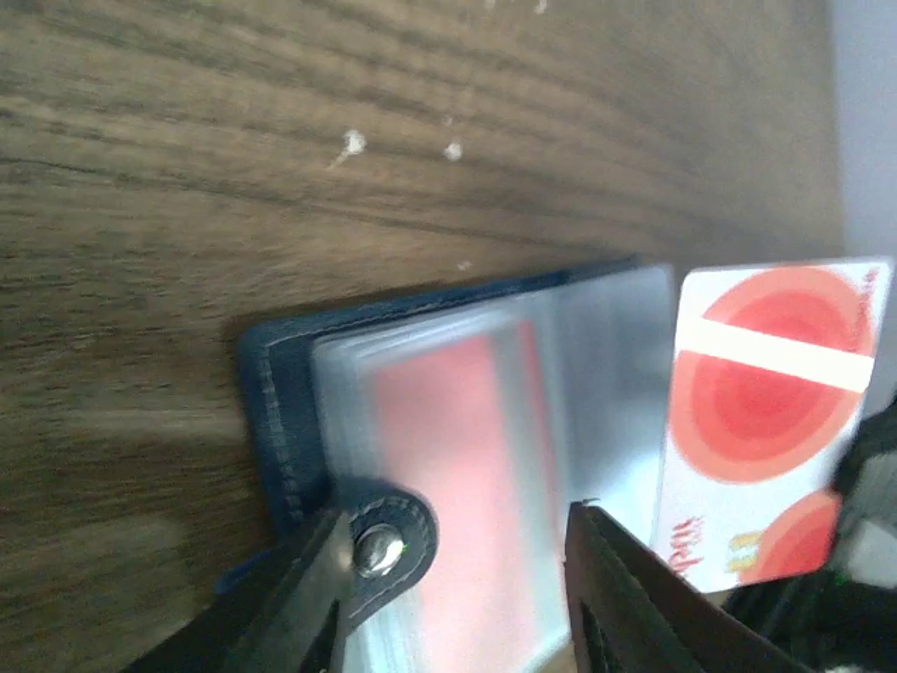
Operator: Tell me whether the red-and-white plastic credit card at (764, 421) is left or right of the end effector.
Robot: right
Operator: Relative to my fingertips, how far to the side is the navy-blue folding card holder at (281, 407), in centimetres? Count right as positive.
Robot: -3.2
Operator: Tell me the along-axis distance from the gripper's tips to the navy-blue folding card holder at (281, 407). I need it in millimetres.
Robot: 15
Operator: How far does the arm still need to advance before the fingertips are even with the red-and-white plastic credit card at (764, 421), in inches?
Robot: 1.5
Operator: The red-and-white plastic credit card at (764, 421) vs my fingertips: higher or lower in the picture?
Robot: higher
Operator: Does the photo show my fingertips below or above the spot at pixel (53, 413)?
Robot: below
